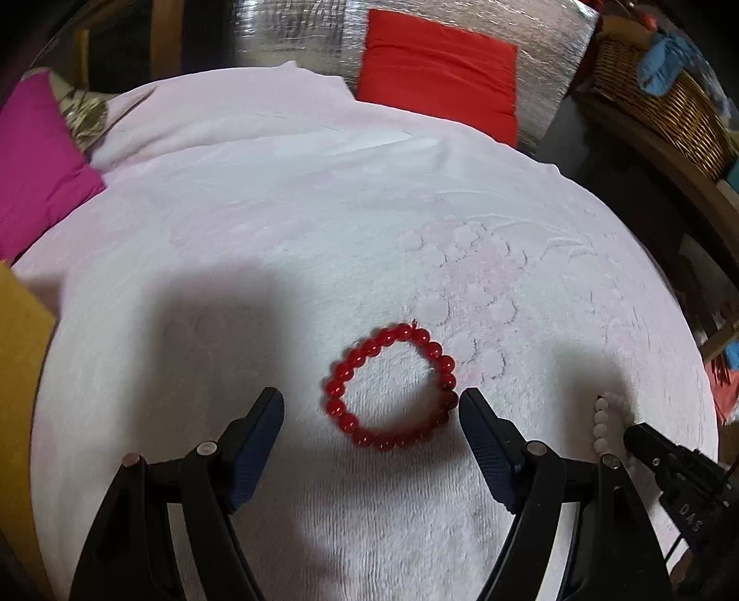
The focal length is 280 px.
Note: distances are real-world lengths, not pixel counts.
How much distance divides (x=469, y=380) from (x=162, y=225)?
233mm

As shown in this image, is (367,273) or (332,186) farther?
(332,186)

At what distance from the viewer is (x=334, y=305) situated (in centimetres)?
15.0

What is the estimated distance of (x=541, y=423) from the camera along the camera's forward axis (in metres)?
0.127

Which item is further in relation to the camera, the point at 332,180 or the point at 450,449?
the point at 332,180

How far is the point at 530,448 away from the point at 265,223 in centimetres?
19.2

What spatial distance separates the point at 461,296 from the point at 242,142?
304 mm

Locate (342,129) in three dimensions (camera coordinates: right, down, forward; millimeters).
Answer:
(-34, -244, 309)

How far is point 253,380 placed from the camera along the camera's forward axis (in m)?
0.122

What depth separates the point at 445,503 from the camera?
0.102 meters

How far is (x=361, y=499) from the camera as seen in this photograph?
0.331 feet

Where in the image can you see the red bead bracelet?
(390, 387)

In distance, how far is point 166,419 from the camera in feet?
0.330

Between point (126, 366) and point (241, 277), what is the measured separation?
8.5cm

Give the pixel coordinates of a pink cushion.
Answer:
(33, 162)

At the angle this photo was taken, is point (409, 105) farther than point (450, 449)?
Yes

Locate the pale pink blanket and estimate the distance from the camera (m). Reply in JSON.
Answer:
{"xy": [324, 222], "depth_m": 0.186}

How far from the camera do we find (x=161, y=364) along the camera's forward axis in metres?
0.114

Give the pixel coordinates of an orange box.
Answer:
(19, 352)

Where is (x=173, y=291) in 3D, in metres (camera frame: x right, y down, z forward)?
(-0.114, -0.015, 0.137)

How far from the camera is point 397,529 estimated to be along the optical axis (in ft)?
0.308
